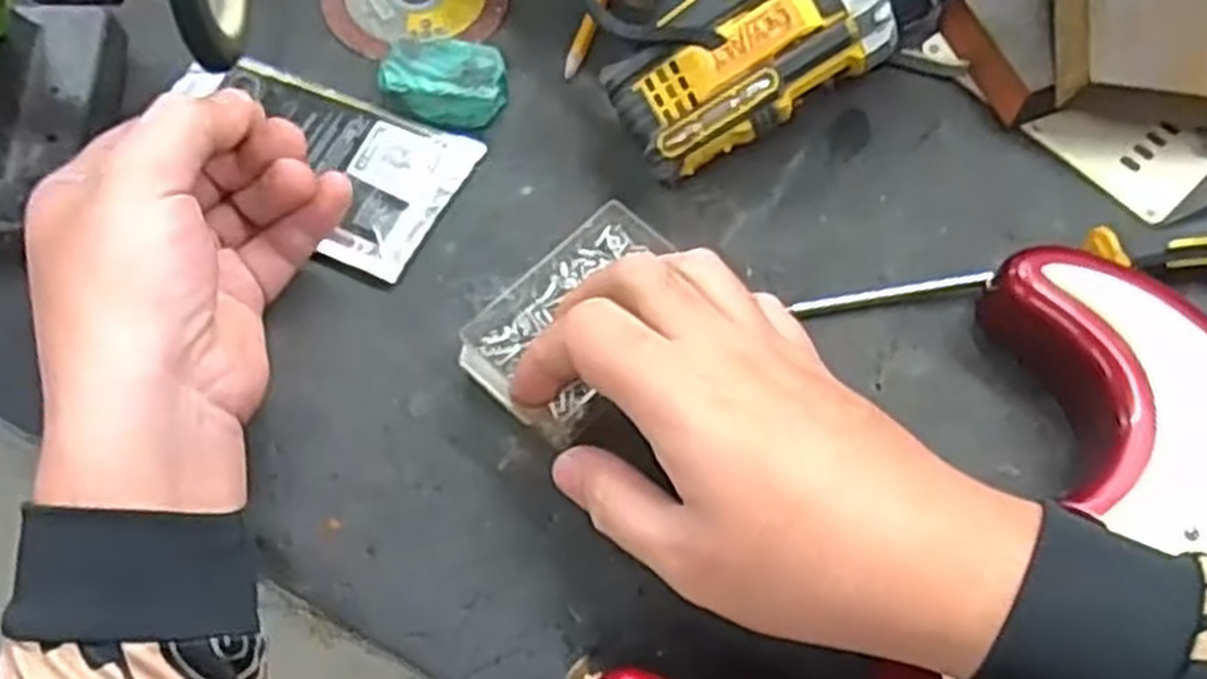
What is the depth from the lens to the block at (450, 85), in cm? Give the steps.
Edge pixels: (377, 84), (507, 84)
Physical span parallel to the image plane ≈ 5.9 cm
Apparent span = 507 − 377 = 130 px
Focal length ≈ 970 px
Depth = focal length × physical span / apparent span = 970 × 5.9 / 130 = 44.0 cm
